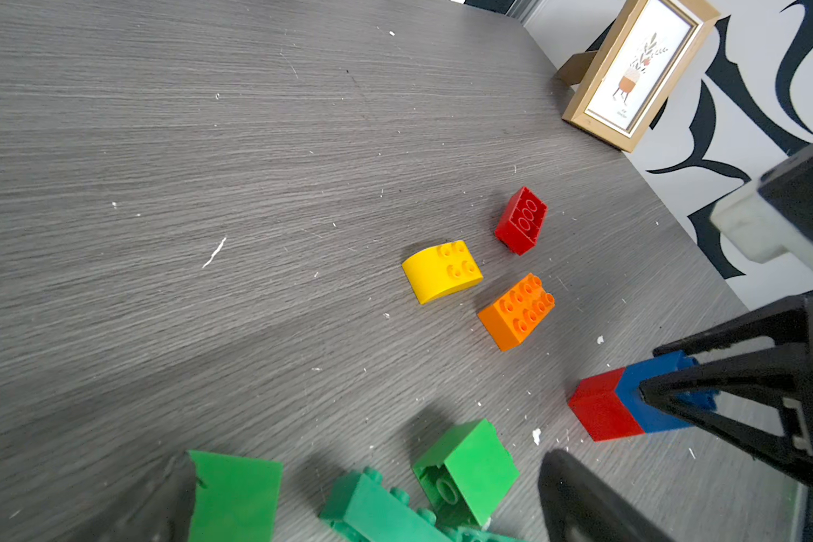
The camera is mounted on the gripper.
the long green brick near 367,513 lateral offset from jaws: Right by 0.3 cm.
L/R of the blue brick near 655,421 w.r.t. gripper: Right.
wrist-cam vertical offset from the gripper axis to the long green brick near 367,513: Down by 6.7 cm.
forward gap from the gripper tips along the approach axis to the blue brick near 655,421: 10.8 cm.
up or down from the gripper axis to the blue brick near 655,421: Down.
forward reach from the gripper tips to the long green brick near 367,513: 3.0 cm.
